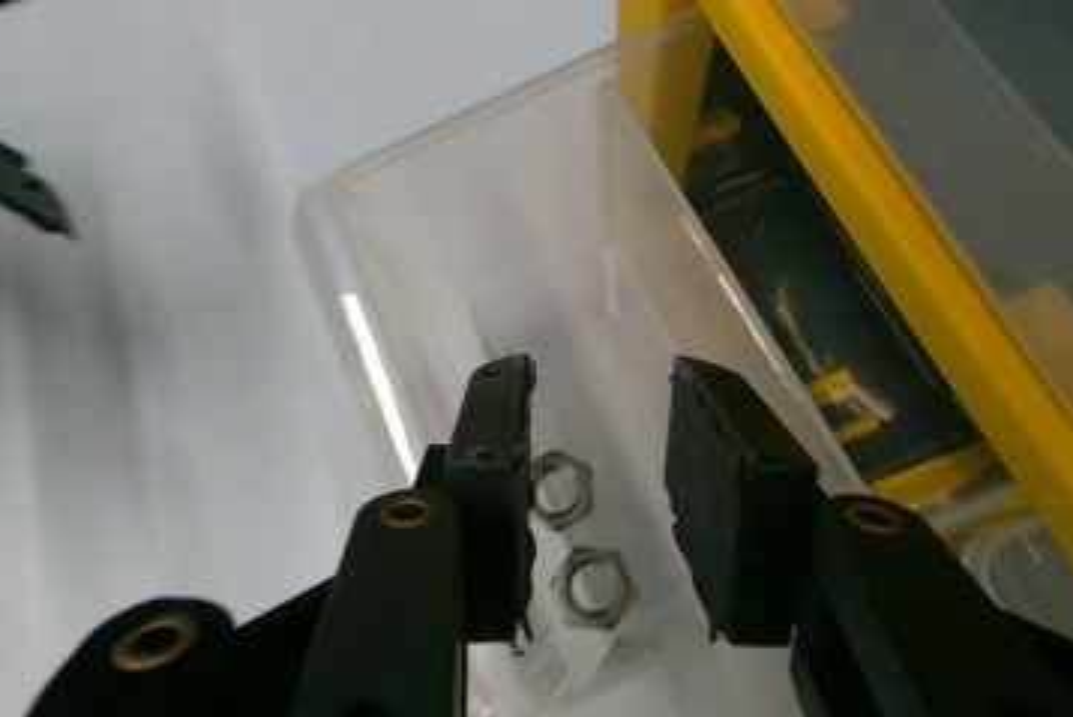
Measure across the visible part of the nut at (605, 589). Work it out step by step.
Actual size ≈ 2.1 cm
Edges: (555, 589), (633, 589)
Apparent size = 633 - 555 = 78 px
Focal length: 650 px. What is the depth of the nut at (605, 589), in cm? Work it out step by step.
Distance = focal length × actual size / apparent size = 650 × 2.1 / 78 = 17.5 cm
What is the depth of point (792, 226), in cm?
22.8
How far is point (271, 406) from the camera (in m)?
0.238
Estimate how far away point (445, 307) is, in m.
0.244
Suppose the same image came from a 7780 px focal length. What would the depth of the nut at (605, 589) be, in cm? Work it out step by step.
Distance = focal length × actual size / apparent size = 7780 × 2.1 / 78 = 209.5 cm
